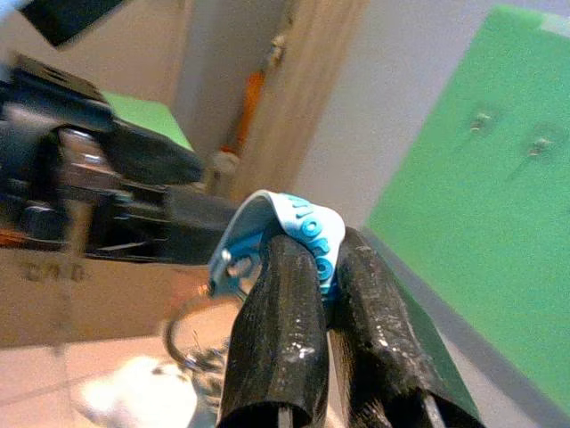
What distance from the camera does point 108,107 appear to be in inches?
5.09

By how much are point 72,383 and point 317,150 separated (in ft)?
2.636

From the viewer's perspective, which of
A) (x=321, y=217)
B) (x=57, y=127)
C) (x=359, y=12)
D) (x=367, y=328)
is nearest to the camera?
(x=367, y=328)

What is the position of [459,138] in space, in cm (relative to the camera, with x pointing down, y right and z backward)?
(-12.6, 31.3, -63.1)

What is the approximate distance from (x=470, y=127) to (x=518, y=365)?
0.393m

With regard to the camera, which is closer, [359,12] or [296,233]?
[296,233]

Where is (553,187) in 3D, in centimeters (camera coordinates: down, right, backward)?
(-3.3, 40.0, -52.4)

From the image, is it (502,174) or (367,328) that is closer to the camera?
(367,328)

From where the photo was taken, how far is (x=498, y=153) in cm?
58.0

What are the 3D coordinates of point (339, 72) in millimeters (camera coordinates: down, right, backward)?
(-333, 141, -871)

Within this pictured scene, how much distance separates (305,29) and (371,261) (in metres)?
1.209

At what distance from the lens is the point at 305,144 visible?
1.126m

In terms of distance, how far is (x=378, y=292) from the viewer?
0.218 feet

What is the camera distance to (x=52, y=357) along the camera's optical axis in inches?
33.97

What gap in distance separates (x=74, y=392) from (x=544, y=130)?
106.0cm

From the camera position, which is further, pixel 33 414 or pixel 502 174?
pixel 33 414

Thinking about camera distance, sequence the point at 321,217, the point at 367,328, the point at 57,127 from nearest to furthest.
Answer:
the point at 367,328, the point at 321,217, the point at 57,127

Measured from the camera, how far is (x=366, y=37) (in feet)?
2.710

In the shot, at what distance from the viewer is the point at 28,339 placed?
2.840ft

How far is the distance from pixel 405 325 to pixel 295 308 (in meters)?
0.019

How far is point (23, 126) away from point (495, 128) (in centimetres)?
64.8

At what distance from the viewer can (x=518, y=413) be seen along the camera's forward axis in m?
0.571

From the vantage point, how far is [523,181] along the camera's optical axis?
0.553 m
